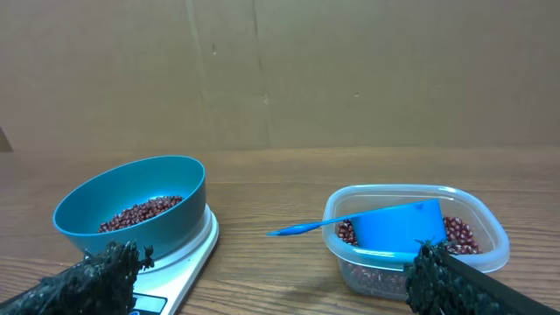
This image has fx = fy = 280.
Centering the tool tip on the white scale at (164, 283) calls for a sideways translation of 12 centimetres left.
The sideways correction needed to align the end effector with the small blue scoop at (389, 227) is 10 centimetres right.
The remaining forward travel before the fingers are even with the blue bowl at (158, 176) is 29 centimetres.
Measured left/right from the fingertips, the blue bowl at (158, 176) sits 18 centimetres left.
In the gripper's forward direction, the gap from the tips to the small blue scoop at (389, 227) measures 13 centimetres.
